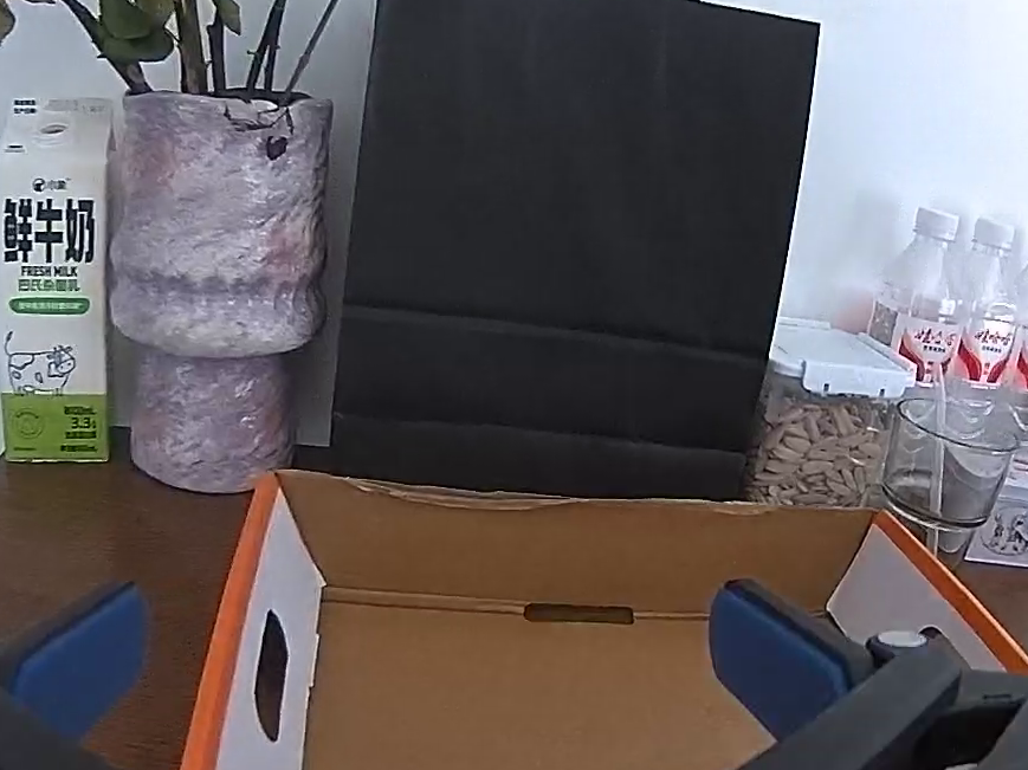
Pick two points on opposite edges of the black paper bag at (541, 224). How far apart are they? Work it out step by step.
Actual size ~ 25.0 cm
Edge pixels: (354, 202), (786, 253)
Size in the image = sqrt((786 - 354)**2 + (253 - 202)**2) = 435 px
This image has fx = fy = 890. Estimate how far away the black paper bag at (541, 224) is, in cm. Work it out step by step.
Depth = focal length * actual size / size in the image = 890 * 25.0 / 435 = 51.1 cm
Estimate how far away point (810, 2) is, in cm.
54.6
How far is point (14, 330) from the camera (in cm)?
51.1
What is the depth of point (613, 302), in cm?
50.0
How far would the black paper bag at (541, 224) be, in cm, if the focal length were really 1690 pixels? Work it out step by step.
Depth = focal length * actual size / size in the image = 1690 * 25.0 / 435 = 97.1 cm
